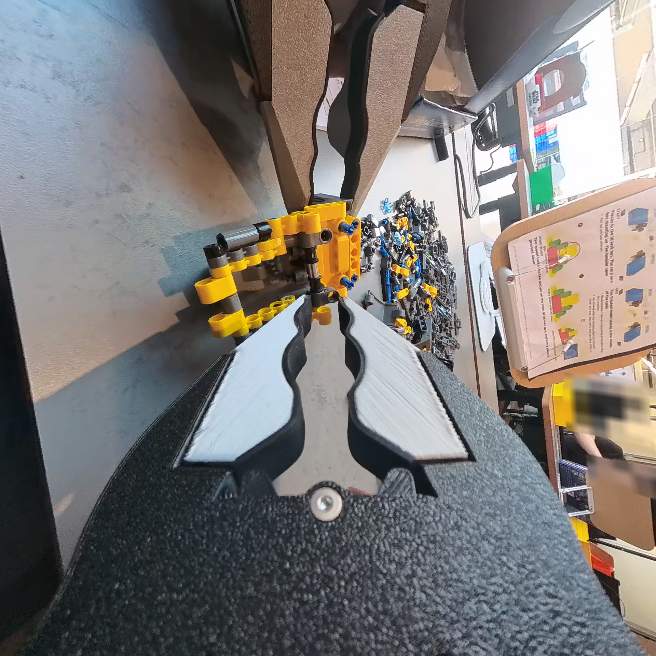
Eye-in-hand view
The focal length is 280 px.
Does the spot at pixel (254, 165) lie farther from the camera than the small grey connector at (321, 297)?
yep
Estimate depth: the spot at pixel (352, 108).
Its depth is about 14.3 cm.
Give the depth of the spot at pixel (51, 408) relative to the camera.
It's about 9.8 cm away.
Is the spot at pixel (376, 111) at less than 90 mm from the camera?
nope
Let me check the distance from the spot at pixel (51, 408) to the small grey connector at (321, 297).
Best guess: 11.6 cm.
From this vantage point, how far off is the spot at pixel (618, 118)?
394.8 cm, roughly.
